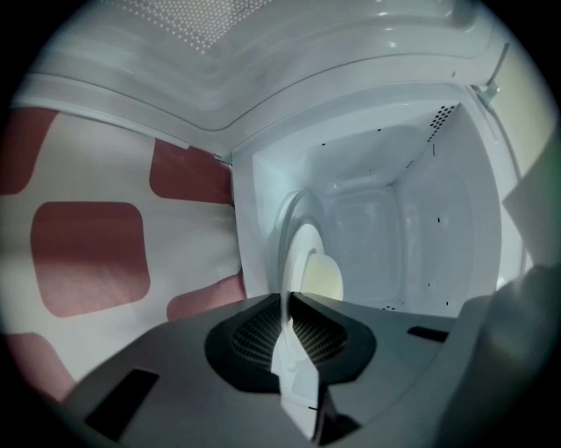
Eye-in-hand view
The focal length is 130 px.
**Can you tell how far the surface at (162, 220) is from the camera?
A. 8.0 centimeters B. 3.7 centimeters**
A. 8.0 centimeters

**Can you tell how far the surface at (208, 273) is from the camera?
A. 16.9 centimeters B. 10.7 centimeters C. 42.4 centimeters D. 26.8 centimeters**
B. 10.7 centimeters

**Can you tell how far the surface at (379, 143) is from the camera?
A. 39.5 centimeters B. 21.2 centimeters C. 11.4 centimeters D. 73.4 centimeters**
C. 11.4 centimeters

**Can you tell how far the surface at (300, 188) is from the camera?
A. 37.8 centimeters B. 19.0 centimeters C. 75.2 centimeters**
B. 19.0 centimeters

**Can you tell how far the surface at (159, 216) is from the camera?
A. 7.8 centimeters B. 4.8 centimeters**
A. 7.8 centimeters

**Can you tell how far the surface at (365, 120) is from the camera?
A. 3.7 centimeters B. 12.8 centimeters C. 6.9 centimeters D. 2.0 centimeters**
C. 6.9 centimeters

